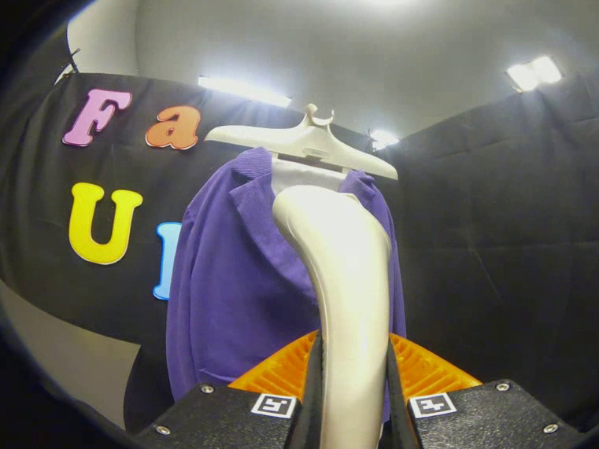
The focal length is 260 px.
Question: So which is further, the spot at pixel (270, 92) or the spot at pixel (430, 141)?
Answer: The spot at pixel (270, 92)

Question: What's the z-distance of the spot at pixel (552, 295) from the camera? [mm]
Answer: 362 millimeters

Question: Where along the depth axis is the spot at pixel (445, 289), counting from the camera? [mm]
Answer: 684 millimeters

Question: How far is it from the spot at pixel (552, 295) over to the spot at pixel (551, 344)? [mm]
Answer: 153 millimeters

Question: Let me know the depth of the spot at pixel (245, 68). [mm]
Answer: 1933 millimeters

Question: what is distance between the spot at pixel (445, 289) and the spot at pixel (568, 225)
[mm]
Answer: 441 millimeters

